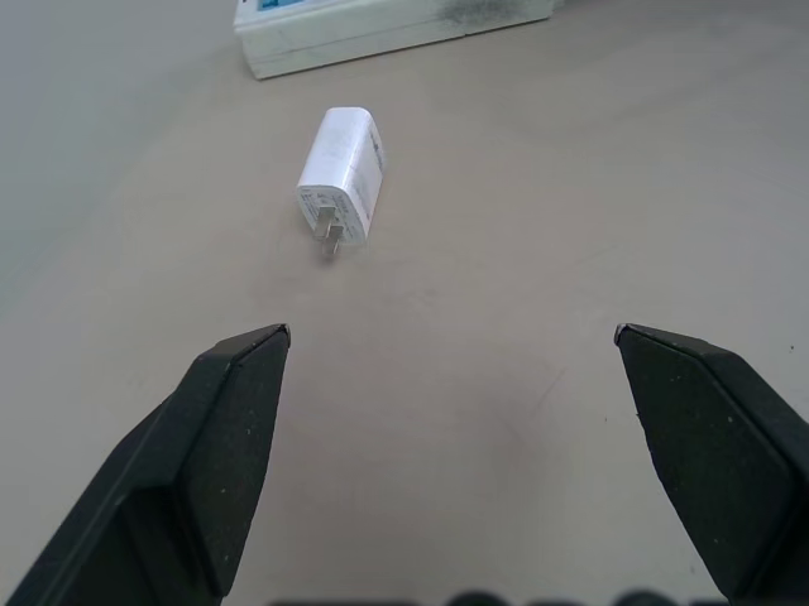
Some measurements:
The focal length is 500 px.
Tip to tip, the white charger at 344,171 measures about 5.8 cm.
